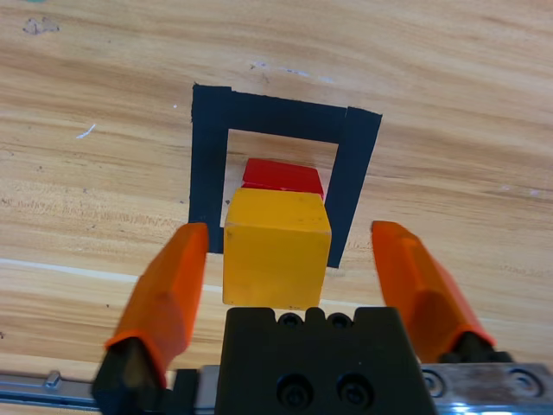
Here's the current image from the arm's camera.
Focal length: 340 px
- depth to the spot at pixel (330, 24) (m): 0.165
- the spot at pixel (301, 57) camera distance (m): 0.172
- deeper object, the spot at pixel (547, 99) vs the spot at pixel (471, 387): spot at pixel (547, 99)
